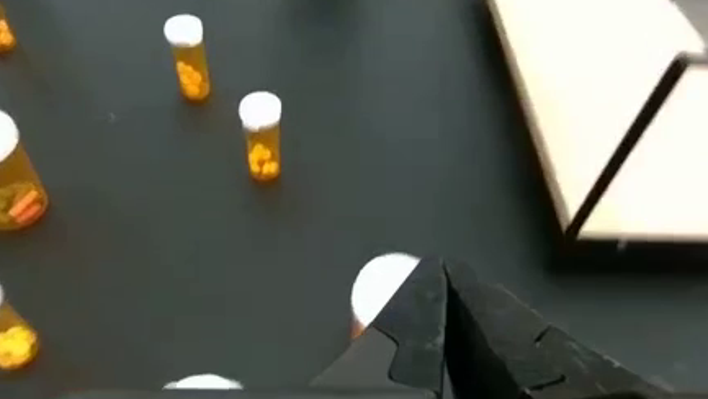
distance from camera to the spot at pixel [103, 82]? I need it in millimeters.
The spot at pixel [103, 82] appears at a camera distance of 439 millimetres.

Which sits closer to the camera, the spot at pixel [301, 103] or the spot at pixel [452, 254], in this frame?
When the spot at pixel [301, 103] and the spot at pixel [452, 254] are compared by distance to the camera, the closer is the spot at pixel [452, 254].

Depth difference? the spot at pixel [288, 149] vs. the spot at pixel [31, 296]. I need it in millimeters.
Behind the spot at pixel [31, 296], at a greater camera distance, sits the spot at pixel [288, 149], by 87 millimetres.

Which object has the greater depth, the spot at pixel [685, 67] or the spot at pixel [501, 210]?
Between the spot at pixel [685, 67] and the spot at pixel [501, 210], the greater distance from the camera belongs to the spot at pixel [501, 210].

If you measured straight from the spot at pixel [452, 254] to the spot at pixel [685, 67] with a ruler, what would you get? I need it in millimeters.
A straight line from the spot at pixel [452, 254] to the spot at pixel [685, 67] would be 189 millimetres long.

